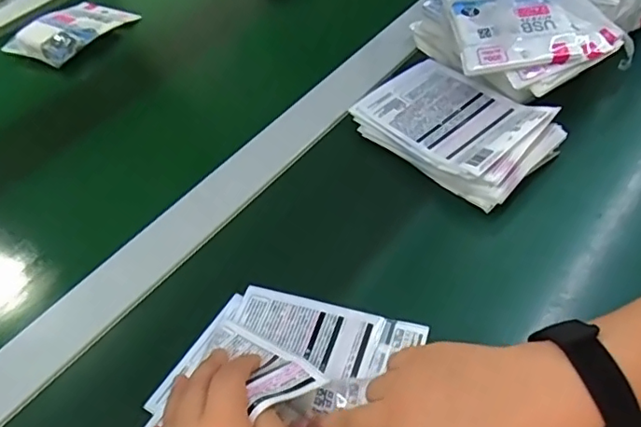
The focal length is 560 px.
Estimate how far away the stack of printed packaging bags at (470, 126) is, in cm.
50.8
